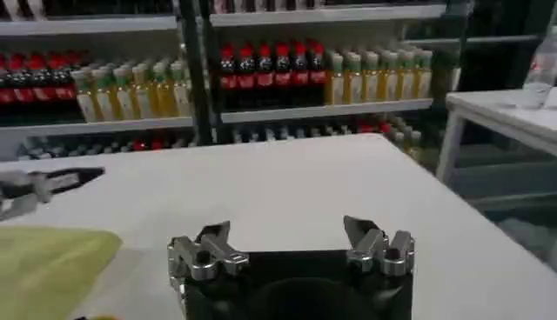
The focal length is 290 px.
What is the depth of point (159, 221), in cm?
43.3
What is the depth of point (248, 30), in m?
1.297
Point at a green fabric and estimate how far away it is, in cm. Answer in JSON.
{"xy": [55, 259], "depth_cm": 35.4}
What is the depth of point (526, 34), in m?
1.863
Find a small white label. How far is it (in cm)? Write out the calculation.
Position in the image: (83, 99)
Edges: (82, 94), (91, 120)
Size in pixels = √((91 − 82)² + (120 − 94)²) = 28 px
Actual size ≈ 10.2 cm
Depth = focal length × actual size ÷ size in pixels = 290 × 10.2 ÷ 28 = 105.6 cm
